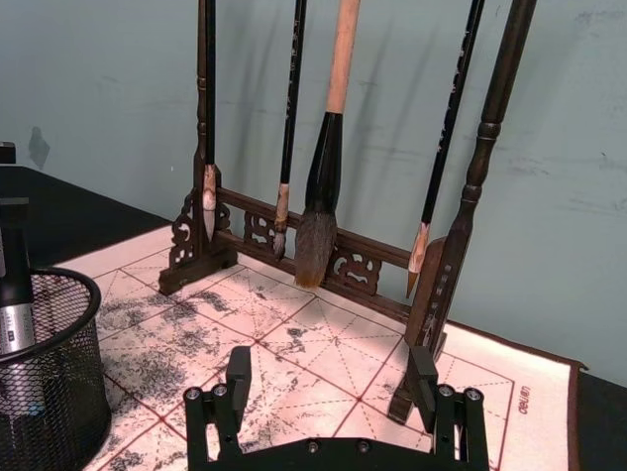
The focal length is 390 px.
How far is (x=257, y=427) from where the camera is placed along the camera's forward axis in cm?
26.7

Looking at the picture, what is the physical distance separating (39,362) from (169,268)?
22.0cm

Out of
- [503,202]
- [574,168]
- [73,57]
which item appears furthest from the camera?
[73,57]

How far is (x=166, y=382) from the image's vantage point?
0.295 metres

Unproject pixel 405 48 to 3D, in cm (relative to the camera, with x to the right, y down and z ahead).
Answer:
(8.7, -17.6, 36.5)

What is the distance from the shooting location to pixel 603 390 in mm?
334

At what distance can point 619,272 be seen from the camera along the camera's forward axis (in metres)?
0.330

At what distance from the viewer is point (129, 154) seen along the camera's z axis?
59.9 centimetres

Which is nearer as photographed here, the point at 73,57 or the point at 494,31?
the point at 494,31

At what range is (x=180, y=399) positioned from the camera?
282 millimetres

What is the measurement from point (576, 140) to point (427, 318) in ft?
0.651

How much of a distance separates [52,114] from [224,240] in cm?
49.7

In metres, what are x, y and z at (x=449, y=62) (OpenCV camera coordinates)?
(0.123, -0.156, 0.351)

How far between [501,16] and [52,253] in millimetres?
526

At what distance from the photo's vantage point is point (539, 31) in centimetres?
31.3

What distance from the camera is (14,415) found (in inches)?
7.48

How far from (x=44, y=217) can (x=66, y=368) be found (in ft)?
1.430

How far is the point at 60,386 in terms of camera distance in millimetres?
203

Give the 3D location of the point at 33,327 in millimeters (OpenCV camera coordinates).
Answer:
(-163, 54, 224)

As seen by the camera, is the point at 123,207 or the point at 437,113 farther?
the point at 123,207

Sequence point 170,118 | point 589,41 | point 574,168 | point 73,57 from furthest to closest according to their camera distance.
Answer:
point 73,57 > point 170,118 > point 574,168 > point 589,41

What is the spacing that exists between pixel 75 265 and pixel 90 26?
1.196 ft
